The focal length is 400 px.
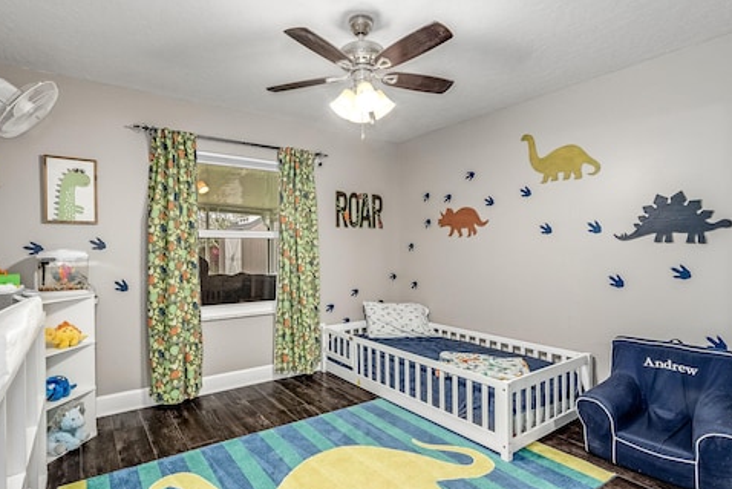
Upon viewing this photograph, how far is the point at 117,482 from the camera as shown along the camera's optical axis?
2.06 metres

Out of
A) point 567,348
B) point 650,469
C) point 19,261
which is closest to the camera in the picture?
point 650,469

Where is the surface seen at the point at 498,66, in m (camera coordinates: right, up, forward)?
(0.90, 1.22, 2.82)

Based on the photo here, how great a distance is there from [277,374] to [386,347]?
3.88 ft

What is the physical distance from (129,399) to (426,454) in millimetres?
2269

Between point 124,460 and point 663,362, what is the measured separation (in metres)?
3.32

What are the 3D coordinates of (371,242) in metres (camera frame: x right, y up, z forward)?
(0.04, 0.01, 4.50)

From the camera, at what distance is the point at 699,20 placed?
232cm

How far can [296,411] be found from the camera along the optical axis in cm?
301

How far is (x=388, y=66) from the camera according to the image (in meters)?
2.13

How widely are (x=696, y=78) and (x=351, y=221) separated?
2903mm

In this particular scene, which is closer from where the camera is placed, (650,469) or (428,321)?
(650,469)

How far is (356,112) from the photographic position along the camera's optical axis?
2.25 metres

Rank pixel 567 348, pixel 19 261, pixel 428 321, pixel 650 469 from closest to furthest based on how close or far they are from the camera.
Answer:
pixel 650 469 → pixel 19 261 → pixel 567 348 → pixel 428 321

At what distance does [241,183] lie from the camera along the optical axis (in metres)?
3.70

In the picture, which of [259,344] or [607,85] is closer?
[607,85]

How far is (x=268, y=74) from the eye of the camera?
9.29ft

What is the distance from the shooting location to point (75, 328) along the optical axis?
2.49 meters

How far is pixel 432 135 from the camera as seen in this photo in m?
4.31

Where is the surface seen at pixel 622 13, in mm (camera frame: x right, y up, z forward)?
(1357, 1230, 2223)

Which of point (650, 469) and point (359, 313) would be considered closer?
point (650, 469)

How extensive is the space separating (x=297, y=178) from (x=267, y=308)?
1.27 metres

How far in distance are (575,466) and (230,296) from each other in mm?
2910
